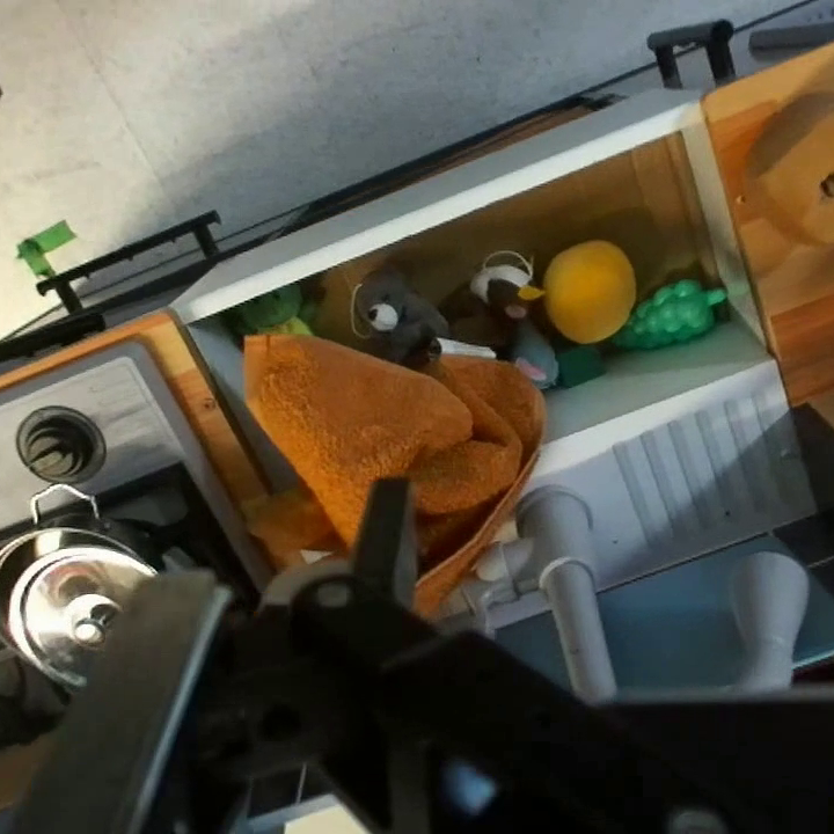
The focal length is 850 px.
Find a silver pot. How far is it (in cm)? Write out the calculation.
Pixel: (63, 577)
Endpoints: (18, 651), (105, 520)
Size in pixels = sqrt((105 - 18)^2 + (651 - 520)^2) = 157 px
Physical size: about 8.5 cm
Distance from the camera = focal length * physical size / size in pixels = 850 * 8.5 / 157 = 46.0 cm
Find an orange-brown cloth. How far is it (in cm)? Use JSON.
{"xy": [366, 421], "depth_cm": 42.5}
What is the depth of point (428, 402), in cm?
44.3
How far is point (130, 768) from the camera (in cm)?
8.3
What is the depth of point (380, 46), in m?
0.879
